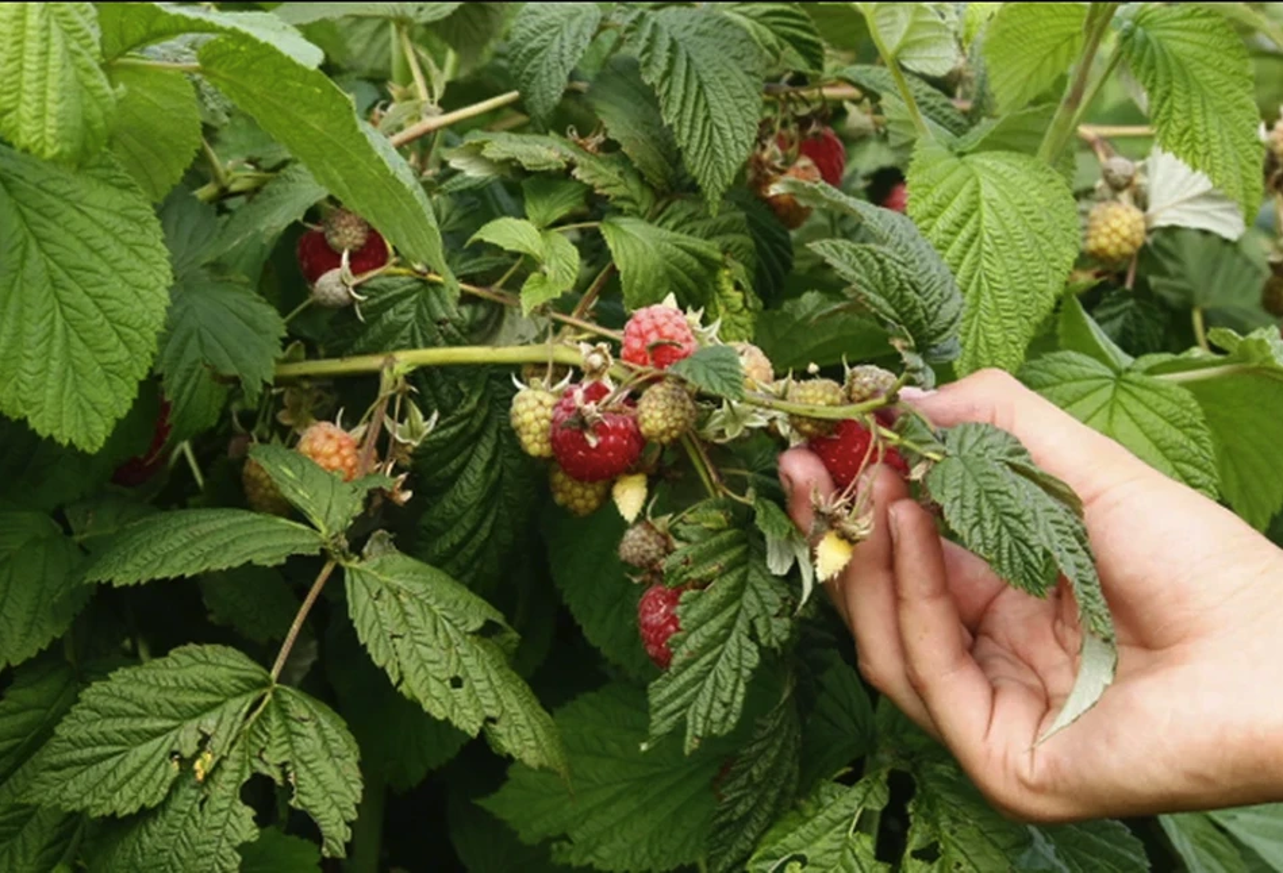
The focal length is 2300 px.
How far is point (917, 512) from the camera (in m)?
0.525
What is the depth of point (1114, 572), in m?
0.525
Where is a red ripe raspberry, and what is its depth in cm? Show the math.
Location: (852, 453)
Edge pixels: (807, 443), (907, 465)
Size in pixels = √((907 - 807)² + (465 - 443)²) = 102 px
True size ≈ 2.3 cm
Depth = focal length · true size / size in pixels = 2300 · 2.3 / 102 = 51.9 cm
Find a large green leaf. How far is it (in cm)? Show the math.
Location: (1026, 541)
Edge pixels: (961, 425), (1110, 681)
Size in pixels = √((1110 - 961)² + (681 - 425)²) = 296 px
True size ≈ 6.3 cm
Depth = focal length · true size / size in pixels = 2300 · 6.3 / 296 = 49.0 cm
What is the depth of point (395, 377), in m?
0.550
